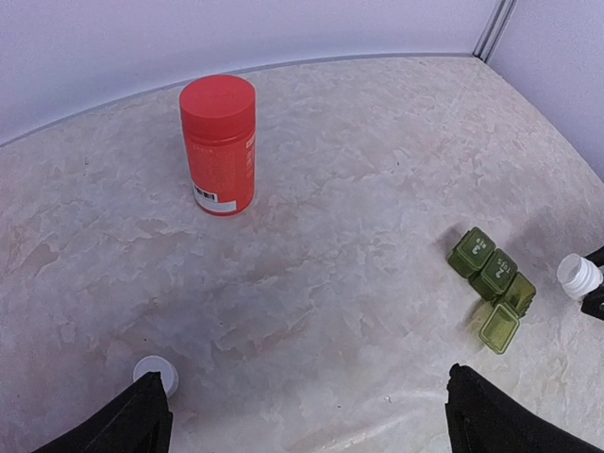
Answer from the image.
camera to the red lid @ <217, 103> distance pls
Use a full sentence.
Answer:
Looking through the camera, the red lid @ <217, 103> is about 198 mm away.
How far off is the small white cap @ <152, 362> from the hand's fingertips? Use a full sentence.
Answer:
The gap between the jaw tips and the small white cap @ <152, 362> is about 148 mm.
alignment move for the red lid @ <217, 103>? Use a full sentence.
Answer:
To point right at the red lid @ <217, 103>, I need to shift 55 mm left and 71 mm up.
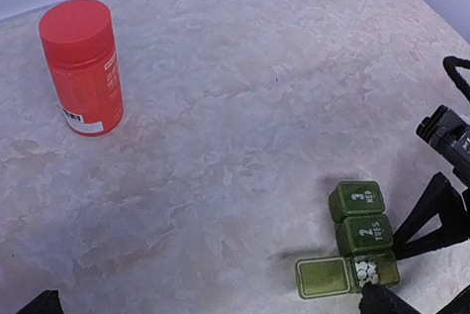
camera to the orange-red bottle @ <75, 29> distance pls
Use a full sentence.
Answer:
Looking through the camera, the orange-red bottle @ <75, 29> is about 212 mm away.
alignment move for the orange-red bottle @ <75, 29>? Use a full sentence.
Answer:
To point right at the orange-red bottle @ <75, 29>, I need to shift 88 mm left and 58 mm up.
